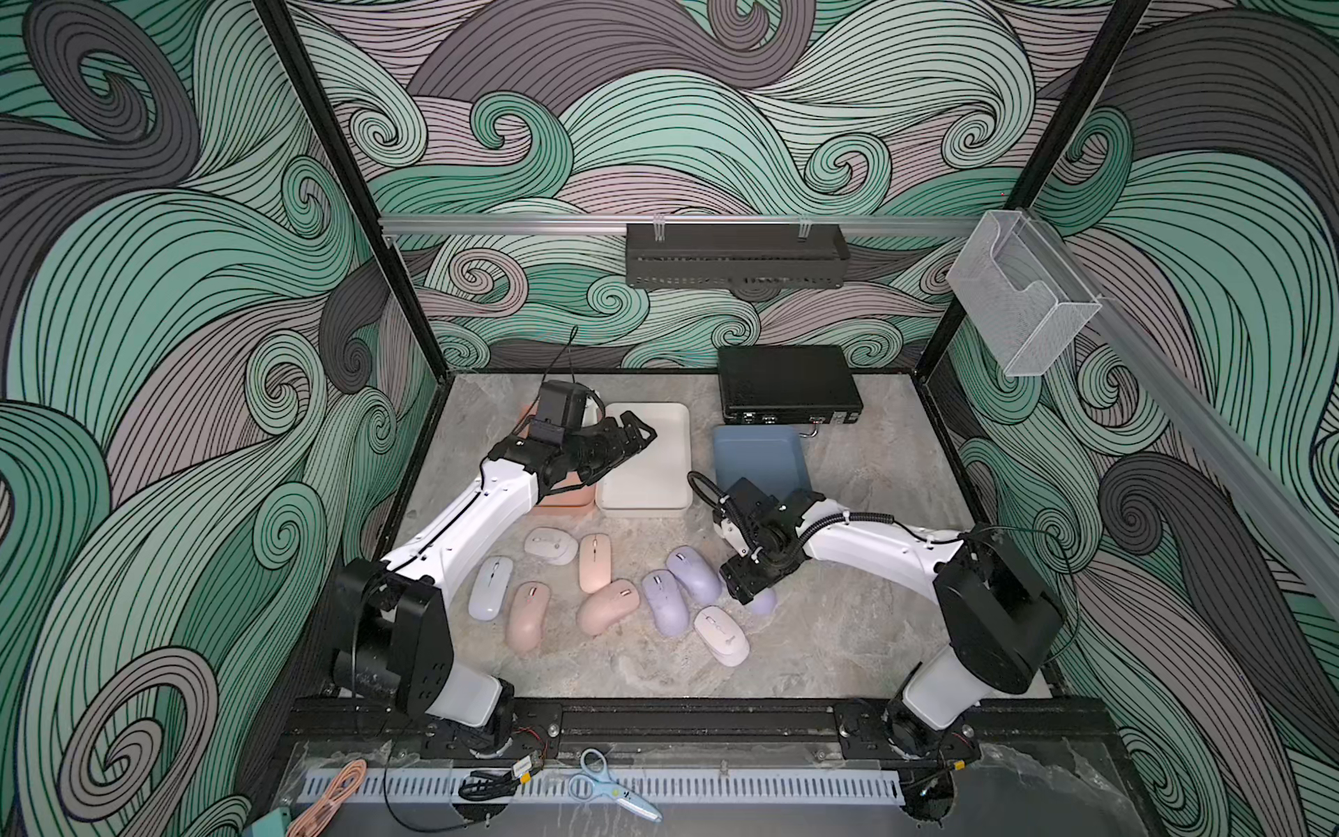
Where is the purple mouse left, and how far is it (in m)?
(671, 614), 0.845 m
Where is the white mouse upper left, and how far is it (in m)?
(558, 546), 0.915 m
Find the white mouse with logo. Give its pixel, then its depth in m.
(718, 631), 0.820 m
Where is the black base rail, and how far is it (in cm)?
(690, 728), 76.4 cm
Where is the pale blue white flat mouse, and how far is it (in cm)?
(485, 600), 87.0 cm
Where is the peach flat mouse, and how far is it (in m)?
(595, 549), 0.919 m
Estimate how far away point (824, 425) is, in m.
1.108
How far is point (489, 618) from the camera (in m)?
0.857
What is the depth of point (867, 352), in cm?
125.4
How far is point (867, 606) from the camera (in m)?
0.873
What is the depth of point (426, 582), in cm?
44.0
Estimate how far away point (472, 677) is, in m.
0.581
